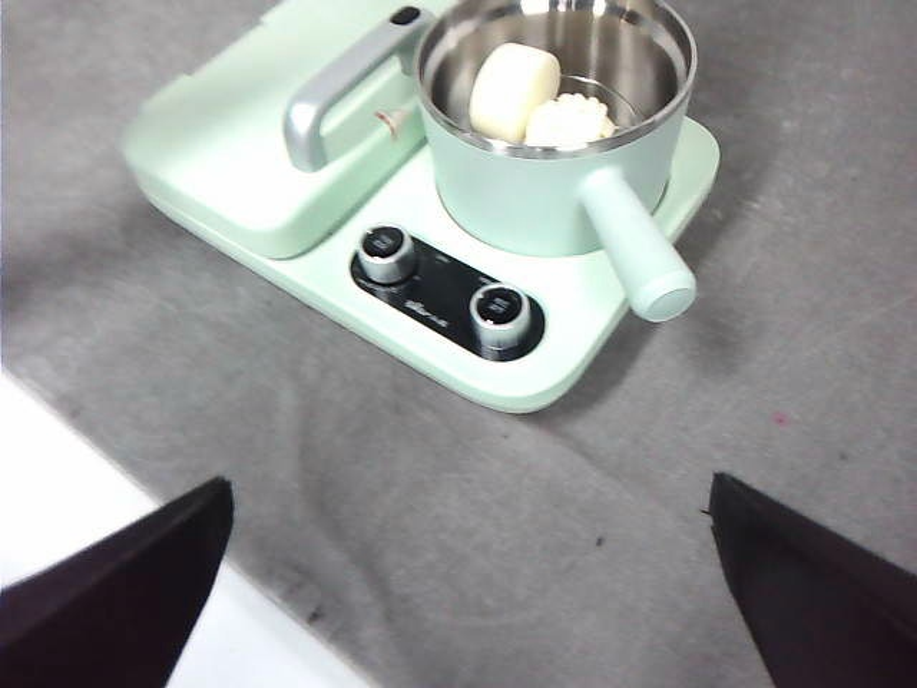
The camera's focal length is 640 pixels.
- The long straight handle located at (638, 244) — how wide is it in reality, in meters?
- 0.027 m.
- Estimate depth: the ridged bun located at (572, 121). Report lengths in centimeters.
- 37.7 cm.
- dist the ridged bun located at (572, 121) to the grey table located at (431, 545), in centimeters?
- 25.7 cm.
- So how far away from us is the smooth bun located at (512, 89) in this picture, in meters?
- 0.385 m.
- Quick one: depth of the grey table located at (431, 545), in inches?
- 14.3 in.
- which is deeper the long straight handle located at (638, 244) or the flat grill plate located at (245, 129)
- The flat grill plate.
